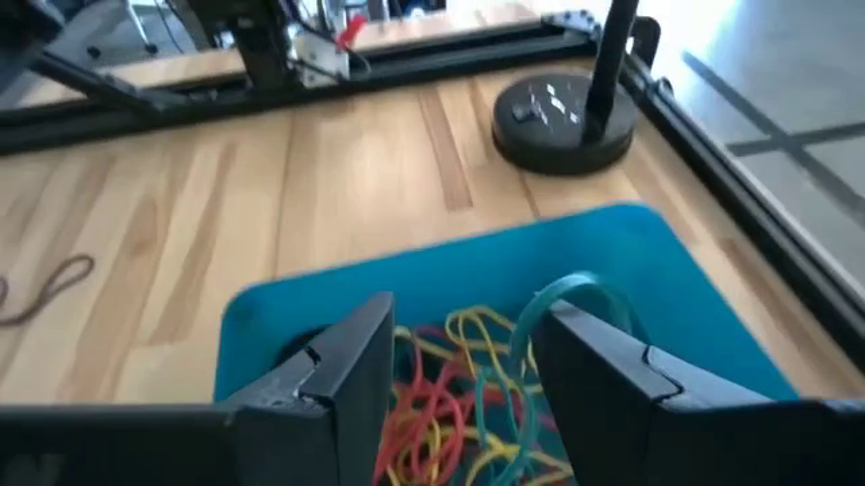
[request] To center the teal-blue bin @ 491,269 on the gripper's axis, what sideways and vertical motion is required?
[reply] 2.7 cm to the right, 5.8 cm down
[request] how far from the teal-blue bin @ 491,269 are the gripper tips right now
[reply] 16.7 cm
